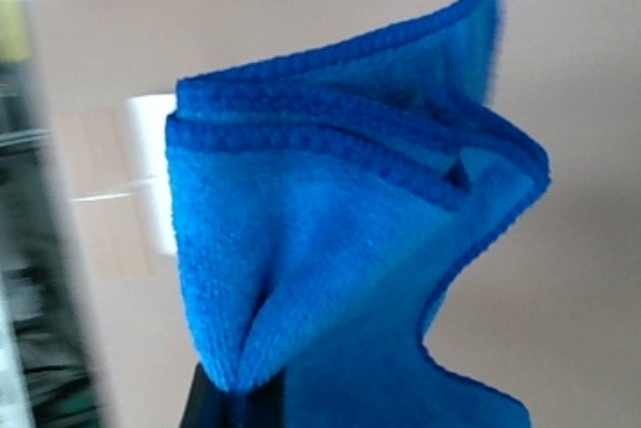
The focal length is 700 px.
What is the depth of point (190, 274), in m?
0.143
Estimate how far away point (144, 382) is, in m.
1.308
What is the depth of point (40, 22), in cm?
143.3
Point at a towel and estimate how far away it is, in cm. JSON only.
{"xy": [346, 174], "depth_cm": 13.7}
